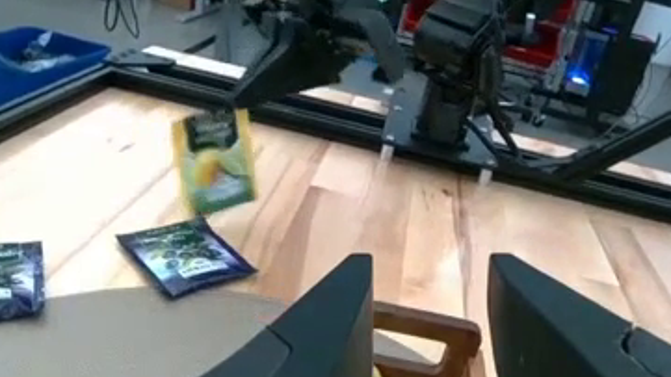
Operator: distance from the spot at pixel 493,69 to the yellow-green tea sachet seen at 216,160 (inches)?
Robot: 12.0 in.
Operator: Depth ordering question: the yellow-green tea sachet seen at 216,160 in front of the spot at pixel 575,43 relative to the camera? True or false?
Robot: True.
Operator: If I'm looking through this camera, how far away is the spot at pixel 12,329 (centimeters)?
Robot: 32.6 cm.
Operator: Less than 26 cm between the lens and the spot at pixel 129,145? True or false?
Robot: False.
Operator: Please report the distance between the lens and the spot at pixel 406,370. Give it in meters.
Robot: 0.302 m.
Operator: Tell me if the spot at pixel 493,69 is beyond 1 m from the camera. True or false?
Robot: False.
